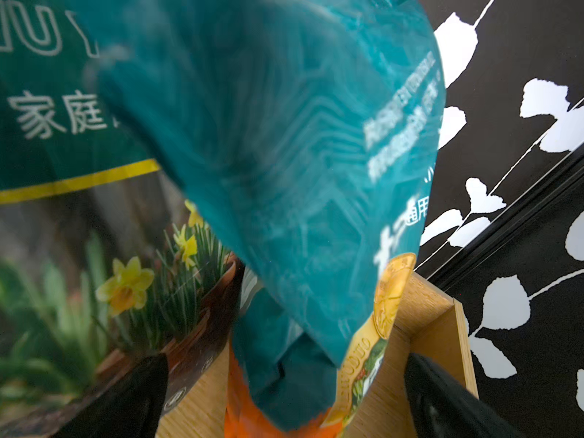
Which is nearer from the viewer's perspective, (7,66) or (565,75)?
(7,66)

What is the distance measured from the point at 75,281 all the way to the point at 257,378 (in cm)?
7.4

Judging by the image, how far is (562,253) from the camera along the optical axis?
0.411m

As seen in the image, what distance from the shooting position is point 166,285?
116 millimetres

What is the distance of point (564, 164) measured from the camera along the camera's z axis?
16.36 inches

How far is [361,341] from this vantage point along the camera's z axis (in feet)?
0.449

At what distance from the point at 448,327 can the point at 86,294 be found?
33.7 centimetres

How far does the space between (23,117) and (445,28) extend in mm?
378

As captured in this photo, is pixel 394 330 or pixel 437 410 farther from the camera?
pixel 394 330

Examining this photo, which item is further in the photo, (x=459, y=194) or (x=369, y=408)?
(x=459, y=194)

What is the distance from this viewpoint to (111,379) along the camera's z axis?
0.323ft

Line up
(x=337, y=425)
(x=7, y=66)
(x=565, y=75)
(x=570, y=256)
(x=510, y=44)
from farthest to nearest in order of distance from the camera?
(x=570, y=256) > (x=565, y=75) > (x=510, y=44) > (x=337, y=425) > (x=7, y=66)

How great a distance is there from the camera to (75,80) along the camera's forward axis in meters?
0.074

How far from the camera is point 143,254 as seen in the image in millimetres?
103

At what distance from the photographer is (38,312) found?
0.070m

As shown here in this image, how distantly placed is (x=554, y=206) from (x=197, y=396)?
60.1 centimetres

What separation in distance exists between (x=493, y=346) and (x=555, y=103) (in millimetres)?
386

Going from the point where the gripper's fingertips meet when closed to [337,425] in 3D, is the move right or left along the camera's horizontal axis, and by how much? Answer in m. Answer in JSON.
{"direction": "right", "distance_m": 0.027}

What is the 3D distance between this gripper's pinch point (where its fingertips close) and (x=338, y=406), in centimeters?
5.6

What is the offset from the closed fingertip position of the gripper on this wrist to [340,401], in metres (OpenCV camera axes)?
(0.028, 0.035, 0.032)

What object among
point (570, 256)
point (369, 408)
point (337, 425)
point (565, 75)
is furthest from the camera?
point (570, 256)

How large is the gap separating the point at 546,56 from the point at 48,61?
1.573 feet

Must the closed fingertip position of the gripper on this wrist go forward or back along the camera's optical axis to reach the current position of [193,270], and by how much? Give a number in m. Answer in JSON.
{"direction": "forward", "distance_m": 0.038}

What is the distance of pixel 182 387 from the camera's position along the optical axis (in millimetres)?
160

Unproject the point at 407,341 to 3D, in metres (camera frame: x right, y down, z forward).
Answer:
(0.156, 0.155, 0.333)

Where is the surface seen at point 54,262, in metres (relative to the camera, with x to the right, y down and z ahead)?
(-0.072, 0.012, 0.072)

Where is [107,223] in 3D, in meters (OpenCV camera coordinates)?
(-0.068, 0.002, 0.088)
